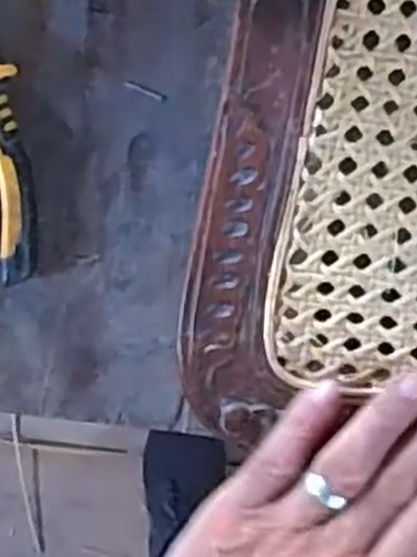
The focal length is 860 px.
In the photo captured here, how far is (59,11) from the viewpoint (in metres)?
0.402

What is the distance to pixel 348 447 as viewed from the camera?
0.367 m

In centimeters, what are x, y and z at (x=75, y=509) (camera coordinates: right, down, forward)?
(-17.6, 30.4, 116.1)

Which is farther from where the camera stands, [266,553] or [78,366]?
[78,366]

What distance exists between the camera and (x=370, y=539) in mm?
366

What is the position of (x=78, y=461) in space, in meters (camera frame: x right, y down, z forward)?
(-0.173, 0.240, 1.156)

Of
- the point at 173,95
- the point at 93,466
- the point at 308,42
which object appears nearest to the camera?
the point at 308,42

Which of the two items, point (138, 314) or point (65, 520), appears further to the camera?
point (65, 520)

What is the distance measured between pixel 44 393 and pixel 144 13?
19.1 cm

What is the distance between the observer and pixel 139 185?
0.411m

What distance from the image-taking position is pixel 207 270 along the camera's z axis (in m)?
0.378

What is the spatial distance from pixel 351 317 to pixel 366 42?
0.119 meters

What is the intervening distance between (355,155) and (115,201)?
0.117 meters

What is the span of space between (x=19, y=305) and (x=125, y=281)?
5.4 cm

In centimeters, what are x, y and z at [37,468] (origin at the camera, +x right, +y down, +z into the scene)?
(-22.6, 24.9, 114.8)

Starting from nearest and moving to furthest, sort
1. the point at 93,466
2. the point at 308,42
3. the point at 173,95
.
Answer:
the point at 308,42 → the point at 173,95 → the point at 93,466

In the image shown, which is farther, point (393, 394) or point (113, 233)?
point (113, 233)

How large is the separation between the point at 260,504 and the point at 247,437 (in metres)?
0.032

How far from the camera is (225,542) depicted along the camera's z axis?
1.222 feet

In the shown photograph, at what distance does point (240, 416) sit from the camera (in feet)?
1.287

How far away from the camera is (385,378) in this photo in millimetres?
385

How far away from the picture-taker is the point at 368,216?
373mm

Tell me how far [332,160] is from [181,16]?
0.104 meters
